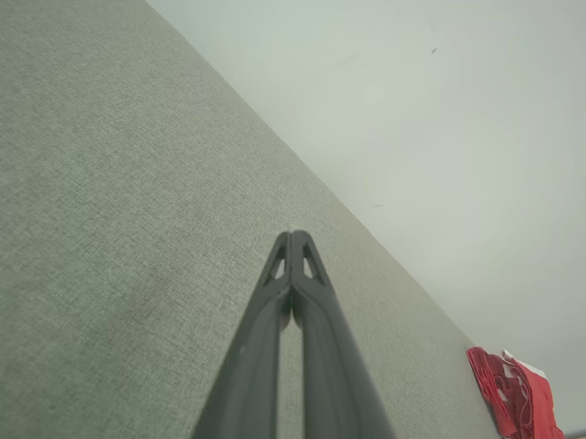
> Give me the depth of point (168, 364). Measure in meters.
roughly 0.162 meters
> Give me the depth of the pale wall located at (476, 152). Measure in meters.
roughly 0.581 meters
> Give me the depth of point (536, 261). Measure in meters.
roughly 0.678 meters
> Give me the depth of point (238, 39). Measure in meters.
roughly 0.528 meters
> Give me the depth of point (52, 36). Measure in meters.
roughly 0.237 meters
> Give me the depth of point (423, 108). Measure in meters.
roughly 0.555 meters
